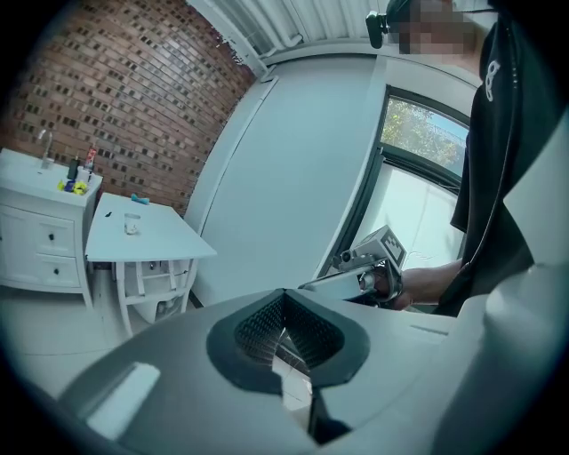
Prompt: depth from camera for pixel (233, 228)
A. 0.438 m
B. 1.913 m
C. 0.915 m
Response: C.

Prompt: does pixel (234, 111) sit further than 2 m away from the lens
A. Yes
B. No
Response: B.

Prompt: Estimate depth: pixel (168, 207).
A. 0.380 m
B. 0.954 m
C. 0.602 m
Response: B.

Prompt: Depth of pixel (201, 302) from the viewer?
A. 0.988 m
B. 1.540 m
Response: A.

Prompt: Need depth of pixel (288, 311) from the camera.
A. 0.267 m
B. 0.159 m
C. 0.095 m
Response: C.

